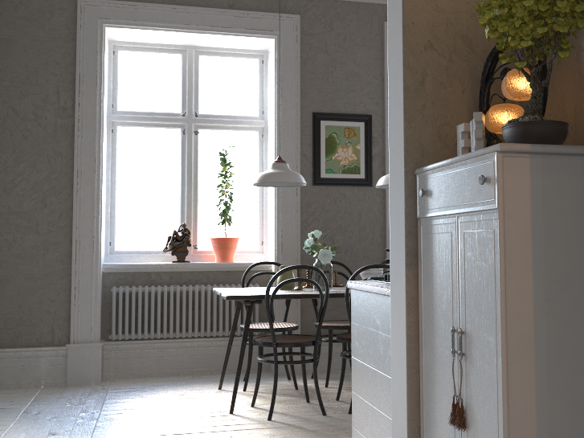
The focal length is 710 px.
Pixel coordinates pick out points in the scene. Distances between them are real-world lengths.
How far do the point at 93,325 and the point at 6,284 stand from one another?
0.70m

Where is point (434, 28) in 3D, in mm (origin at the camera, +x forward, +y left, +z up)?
(2578, -524, 703)

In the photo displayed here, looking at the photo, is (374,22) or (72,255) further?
(374,22)

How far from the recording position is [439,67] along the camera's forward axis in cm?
257

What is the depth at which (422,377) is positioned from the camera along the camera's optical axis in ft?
8.14

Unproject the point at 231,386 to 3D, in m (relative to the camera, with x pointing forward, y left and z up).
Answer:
(5.32, 0.44, -1.23)

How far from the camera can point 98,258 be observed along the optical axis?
5.58 metres

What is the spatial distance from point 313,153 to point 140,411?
249 cm

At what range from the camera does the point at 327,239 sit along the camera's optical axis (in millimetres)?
5939

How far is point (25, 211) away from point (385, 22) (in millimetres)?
3311

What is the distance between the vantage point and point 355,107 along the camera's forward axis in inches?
238

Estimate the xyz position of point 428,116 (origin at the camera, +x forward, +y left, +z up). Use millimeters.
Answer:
(2559, -498, 372)

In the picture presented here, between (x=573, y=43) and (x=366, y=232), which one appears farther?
(x=366, y=232)

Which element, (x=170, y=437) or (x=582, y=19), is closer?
(x=582, y=19)

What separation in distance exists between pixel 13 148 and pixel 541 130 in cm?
453

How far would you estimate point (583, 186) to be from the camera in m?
1.95

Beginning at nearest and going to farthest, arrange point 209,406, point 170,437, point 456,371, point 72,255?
1. point 456,371
2. point 170,437
3. point 209,406
4. point 72,255

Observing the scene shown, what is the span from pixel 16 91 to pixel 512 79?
436 centimetres

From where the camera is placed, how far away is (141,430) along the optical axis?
409cm

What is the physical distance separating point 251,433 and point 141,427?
25.8 inches

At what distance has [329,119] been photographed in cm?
598

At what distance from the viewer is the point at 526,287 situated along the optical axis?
1901mm

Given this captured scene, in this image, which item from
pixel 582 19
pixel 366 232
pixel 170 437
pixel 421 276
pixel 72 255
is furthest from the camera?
pixel 366 232
